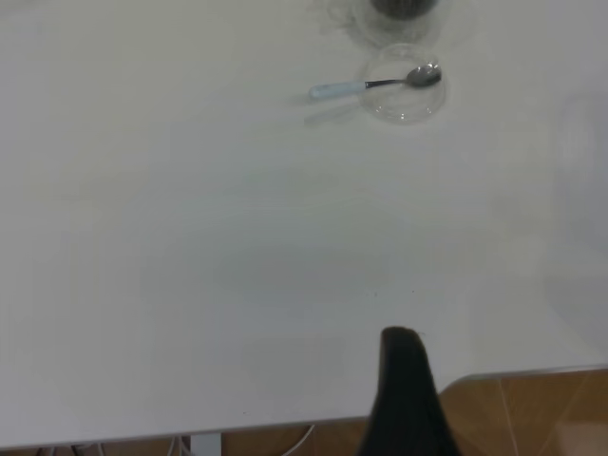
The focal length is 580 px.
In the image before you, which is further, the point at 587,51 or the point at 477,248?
the point at 587,51

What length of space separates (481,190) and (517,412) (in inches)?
38.66

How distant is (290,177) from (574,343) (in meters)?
0.276

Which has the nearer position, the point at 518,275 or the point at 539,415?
the point at 518,275

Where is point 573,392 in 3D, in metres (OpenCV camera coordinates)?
(0.606, 0.365, 1.357)

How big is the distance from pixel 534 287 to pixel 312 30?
338 millimetres

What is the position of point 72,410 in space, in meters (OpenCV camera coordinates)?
(-0.181, 0.134, 0.448)

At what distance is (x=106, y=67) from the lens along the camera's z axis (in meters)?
0.589

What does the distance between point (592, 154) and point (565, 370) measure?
0.206 metres

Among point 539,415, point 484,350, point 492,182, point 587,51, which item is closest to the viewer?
point 484,350

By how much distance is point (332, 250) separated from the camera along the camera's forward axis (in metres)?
0.502

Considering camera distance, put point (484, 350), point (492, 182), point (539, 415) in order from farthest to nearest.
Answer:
point (539, 415) → point (492, 182) → point (484, 350)

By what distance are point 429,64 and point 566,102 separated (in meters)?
0.135

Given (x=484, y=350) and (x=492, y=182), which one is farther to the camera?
(x=492, y=182)

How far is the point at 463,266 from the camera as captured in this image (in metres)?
0.495

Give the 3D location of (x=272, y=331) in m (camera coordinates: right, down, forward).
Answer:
(-0.031, 0.078, 0.472)

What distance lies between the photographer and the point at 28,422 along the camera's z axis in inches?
17.51

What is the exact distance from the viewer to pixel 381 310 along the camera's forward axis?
479 mm

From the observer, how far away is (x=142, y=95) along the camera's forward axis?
574 millimetres

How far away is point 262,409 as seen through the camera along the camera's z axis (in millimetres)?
447

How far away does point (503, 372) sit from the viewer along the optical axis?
458 mm

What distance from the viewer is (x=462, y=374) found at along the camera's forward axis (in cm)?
45.7

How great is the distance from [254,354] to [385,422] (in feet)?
1.262
